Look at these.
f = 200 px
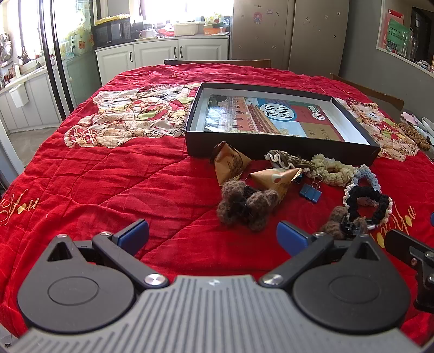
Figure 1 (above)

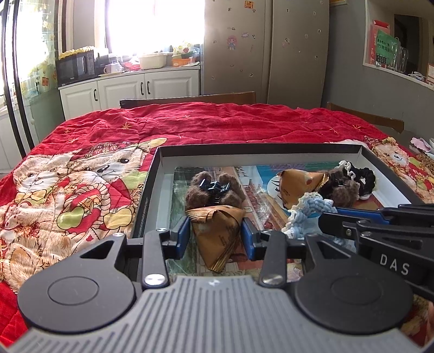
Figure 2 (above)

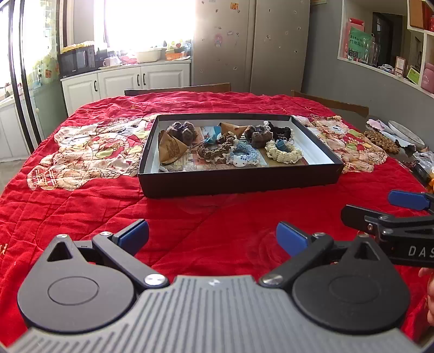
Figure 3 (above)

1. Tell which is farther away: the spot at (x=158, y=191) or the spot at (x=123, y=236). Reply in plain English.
Given the spot at (x=158, y=191) and the spot at (x=123, y=236), the farther one from the lens is the spot at (x=158, y=191).
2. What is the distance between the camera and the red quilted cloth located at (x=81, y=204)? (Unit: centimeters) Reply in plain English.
The distance between the lens and the red quilted cloth located at (x=81, y=204) is 24.8 cm.
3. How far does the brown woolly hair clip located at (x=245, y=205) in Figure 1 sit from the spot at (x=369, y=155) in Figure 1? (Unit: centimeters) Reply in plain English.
From the spot at (x=369, y=155) in Figure 1 to the brown woolly hair clip located at (x=245, y=205) in Figure 1 it is 25.1 cm.
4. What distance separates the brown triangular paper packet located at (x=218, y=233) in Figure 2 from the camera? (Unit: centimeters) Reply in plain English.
In camera coordinates, the brown triangular paper packet located at (x=218, y=233) in Figure 2 has a depth of 14.1 cm.
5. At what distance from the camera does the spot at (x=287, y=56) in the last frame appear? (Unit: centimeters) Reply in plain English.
Judging by eye, the spot at (x=287, y=56) in the last frame is 135.1 cm from the camera.
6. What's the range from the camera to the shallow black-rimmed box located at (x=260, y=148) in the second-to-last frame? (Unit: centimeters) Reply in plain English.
Along the camera's viewing axis, the shallow black-rimmed box located at (x=260, y=148) in the second-to-last frame is 25.8 cm out.
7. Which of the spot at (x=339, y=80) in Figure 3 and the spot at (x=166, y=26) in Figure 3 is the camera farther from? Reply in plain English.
Comparing the spot at (x=166, y=26) in Figure 3 and the spot at (x=339, y=80) in Figure 3, the more distant object is the spot at (x=166, y=26) in Figure 3.
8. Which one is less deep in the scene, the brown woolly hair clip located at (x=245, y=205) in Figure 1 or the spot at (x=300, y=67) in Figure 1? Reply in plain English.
Between the brown woolly hair clip located at (x=245, y=205) in Figure 1 and the spot at (x=300, y=67) in Figure 1, the one closer to the camera is the brown woolly hair clip located at (x=245, y=205) in Figure 1.
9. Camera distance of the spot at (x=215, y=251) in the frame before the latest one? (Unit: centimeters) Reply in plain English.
The photo places the spot at (x=215, y=251) in the frame before the latest one at a depth of 14.2 cm.
